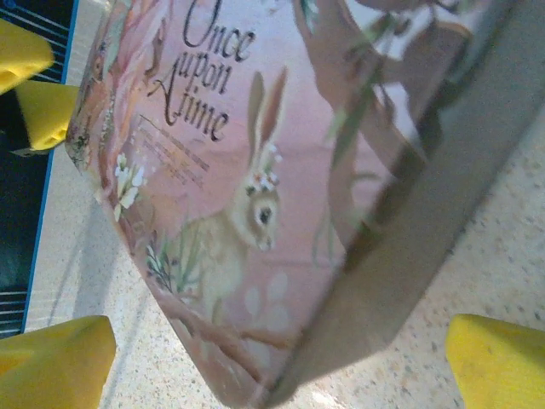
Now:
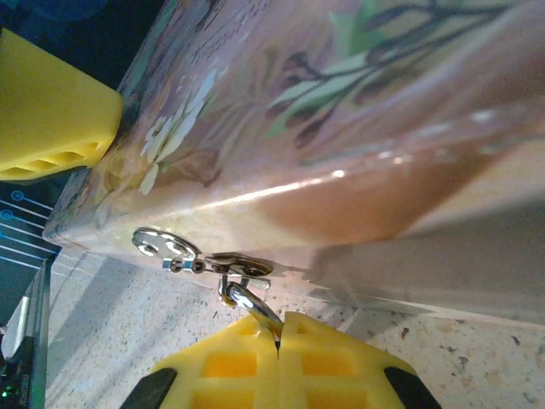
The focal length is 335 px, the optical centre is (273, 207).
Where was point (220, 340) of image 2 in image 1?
moved
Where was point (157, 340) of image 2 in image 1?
[137, 329]
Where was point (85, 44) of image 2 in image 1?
out of view
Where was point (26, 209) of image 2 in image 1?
out of view
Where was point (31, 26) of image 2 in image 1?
out of view
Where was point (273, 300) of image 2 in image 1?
hidden
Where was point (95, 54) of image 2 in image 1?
out of view
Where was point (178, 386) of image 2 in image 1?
moved
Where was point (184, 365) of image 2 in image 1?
moved
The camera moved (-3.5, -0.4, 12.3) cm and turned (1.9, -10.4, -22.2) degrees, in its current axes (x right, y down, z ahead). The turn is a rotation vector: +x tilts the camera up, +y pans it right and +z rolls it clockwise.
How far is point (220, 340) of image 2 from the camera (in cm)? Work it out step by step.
Same point in image 1: it moved, so can't triangulate
Depth ~ 7.5 cm
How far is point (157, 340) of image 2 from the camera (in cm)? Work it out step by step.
Same point in image 1: (137, 329)
Lens distortion: small
With the camera's turn undone = (137, 329) rotated by (-1.9, 10.4, 22.2) degrees = (166, 287)
Shift in y = 287 - 340 = -53 px
Pixels from centre = 287 - 207 = 80 px
Depth = (focal length * move down - pixels from centre * move ahead) / shift = (335 * (-0.4) - 80 * 12.3) / (-53) = (-134 - 984) / (-53) = -1118 / (-53) = 21.1 cm
